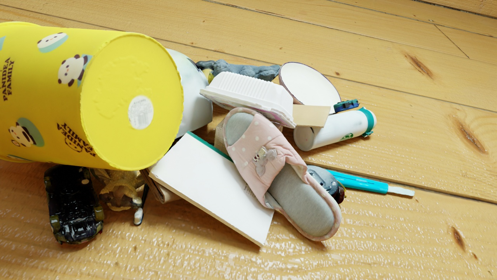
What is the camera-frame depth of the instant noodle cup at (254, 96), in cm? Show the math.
Edge pixels: (200, 90), (293, 117)
Actual size parallel to the image plane ≈ 18.8 cm
Apparent size = √((293 − 200)² + (117 − 90)²) = 97 px
Focal length ≈ 360 px
Distance from the camera = focal length × actual size ÷ apparent size = 360 × 18.8 ÷ 97 = 69.8 cm
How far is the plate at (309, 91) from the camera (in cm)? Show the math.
Edge pixels: (279, 77), (340, 98)
Actual size parallel to the image plane ≈ 17.3 cm
Apparent size = √((340 − 279)² + (98 − 77)²) = 65 px
Distance from the camera = focal length × actual size ÷ apparent size = 360 × 17.3 ÷ 65 = 95.8 cm
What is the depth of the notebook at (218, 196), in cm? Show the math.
Edge pixels: (166, 152), (272, 218)
Actual size parallel to the image plane ≈ 21.2 cm
Apparent size = √((272 − 166)² + (218 − 152)²) = 125 px
Distance from the camera = focal length × actual size ÷ apparent size = 360 × 21.2 ÷ 125 = 61.1 cm
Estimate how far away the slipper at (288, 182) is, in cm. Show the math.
Edge pixels: (227, 113), (327, 239)
Actual size parallel to the image plane ≈ 27.1 cm
Apparent size = √((327 − 227)² + (239 − 113)²) = 161 px
Distance from the camera = focal length × actual size ÷ apparent size = 360 × 27.1 ÷ 161 = 60.6 cm
